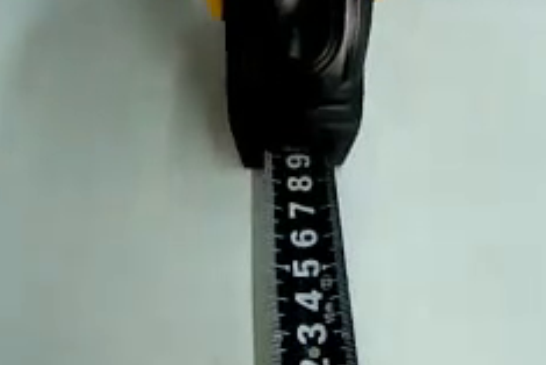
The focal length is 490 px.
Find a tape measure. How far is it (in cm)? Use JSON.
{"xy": [314, 361], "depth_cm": 12.3}
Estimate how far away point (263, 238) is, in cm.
15.7
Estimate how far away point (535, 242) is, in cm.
16.9
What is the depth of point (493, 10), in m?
0.248
